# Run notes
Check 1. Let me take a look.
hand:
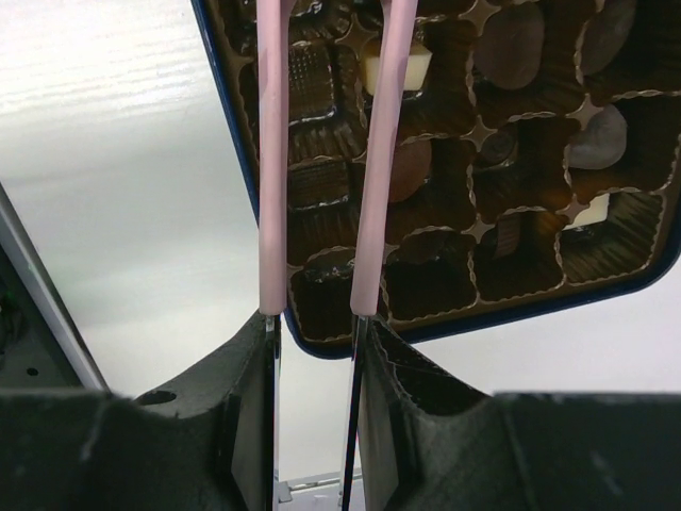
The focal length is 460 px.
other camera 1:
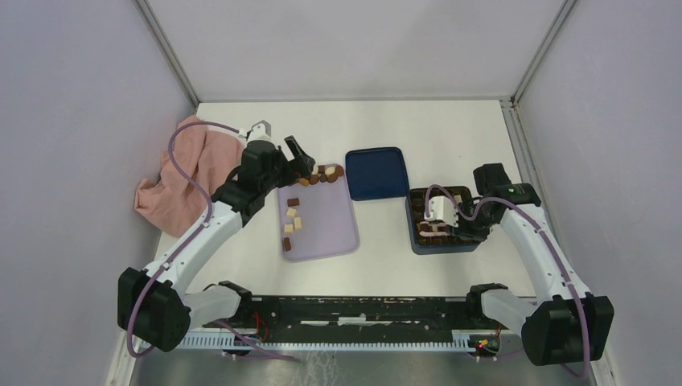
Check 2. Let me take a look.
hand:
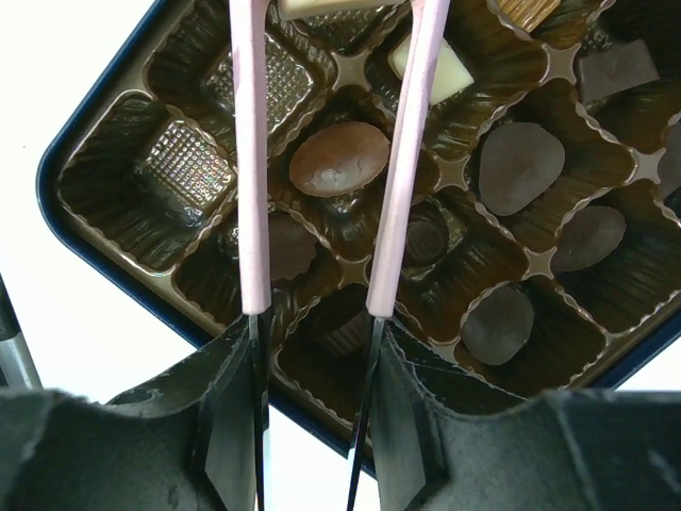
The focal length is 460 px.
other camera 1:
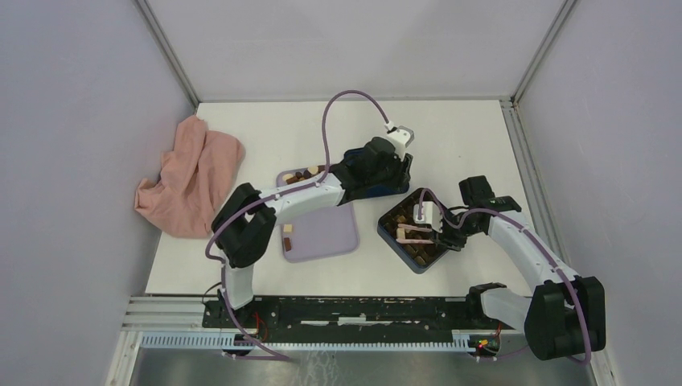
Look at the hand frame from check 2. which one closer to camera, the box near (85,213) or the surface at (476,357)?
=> the box near (85,213)
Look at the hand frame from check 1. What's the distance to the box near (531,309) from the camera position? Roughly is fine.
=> 9 inches
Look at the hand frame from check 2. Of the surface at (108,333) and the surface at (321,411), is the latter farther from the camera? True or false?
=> false
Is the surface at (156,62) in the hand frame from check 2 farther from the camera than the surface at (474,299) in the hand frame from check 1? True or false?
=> false
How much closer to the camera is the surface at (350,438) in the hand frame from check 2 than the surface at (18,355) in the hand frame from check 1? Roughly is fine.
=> 4 inches
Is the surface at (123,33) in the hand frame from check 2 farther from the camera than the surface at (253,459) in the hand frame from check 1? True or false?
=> true
